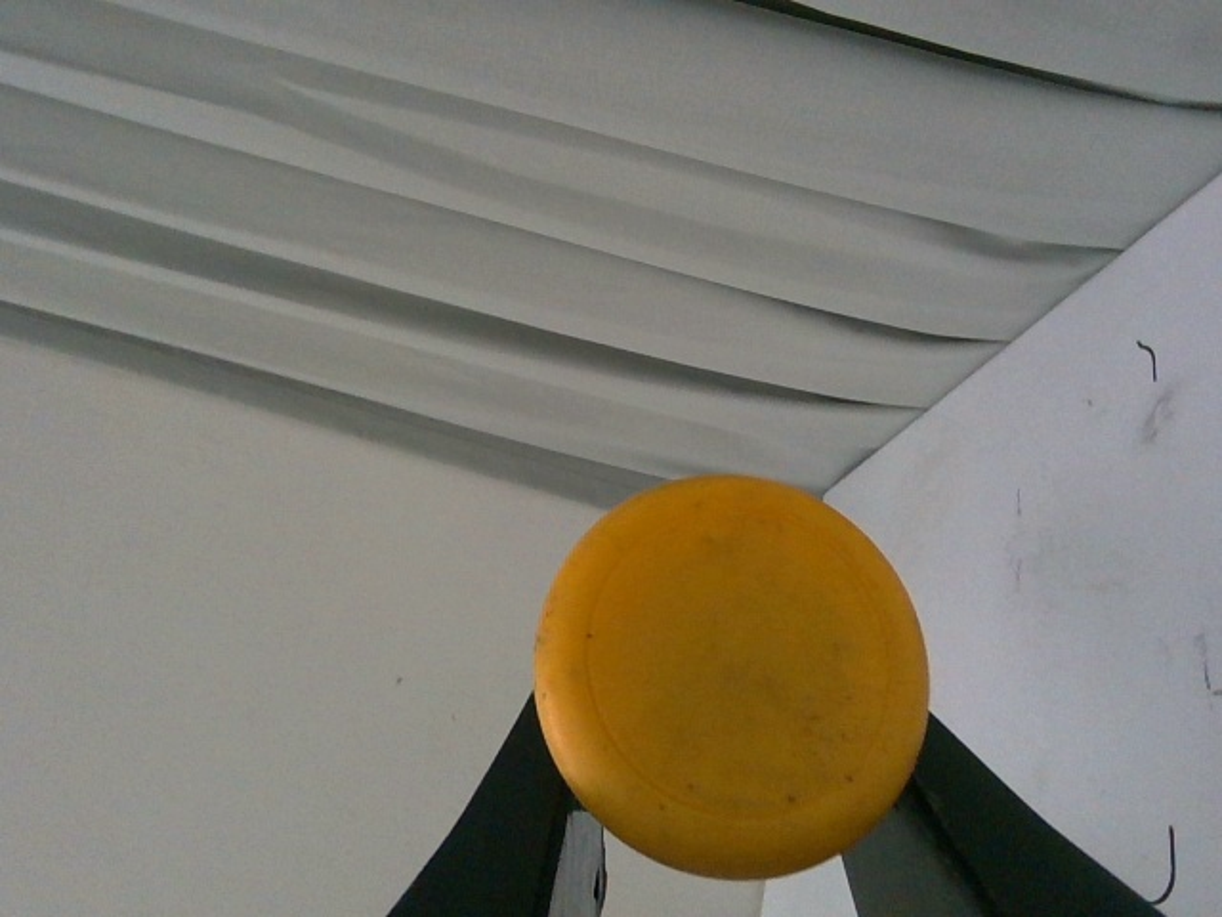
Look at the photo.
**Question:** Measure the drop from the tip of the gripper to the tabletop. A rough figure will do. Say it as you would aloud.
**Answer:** eleven inches

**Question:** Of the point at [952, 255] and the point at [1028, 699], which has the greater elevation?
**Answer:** the point at [952, 255]

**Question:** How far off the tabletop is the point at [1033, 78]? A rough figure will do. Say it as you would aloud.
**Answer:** five inches

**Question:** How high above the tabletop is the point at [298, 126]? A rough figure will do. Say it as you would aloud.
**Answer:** twenty-one inches

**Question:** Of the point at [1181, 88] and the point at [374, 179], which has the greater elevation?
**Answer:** the point at [374, 179]

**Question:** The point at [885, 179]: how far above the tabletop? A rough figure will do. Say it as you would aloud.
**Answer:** seven inches

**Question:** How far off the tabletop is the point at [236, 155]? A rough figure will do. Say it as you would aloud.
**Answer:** twenty-three inches

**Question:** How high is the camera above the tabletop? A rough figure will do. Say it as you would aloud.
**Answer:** twelve inches

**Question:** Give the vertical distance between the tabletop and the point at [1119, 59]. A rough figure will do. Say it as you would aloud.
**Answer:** four inches

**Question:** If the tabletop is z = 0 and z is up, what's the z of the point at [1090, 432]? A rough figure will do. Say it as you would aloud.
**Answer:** zero inches

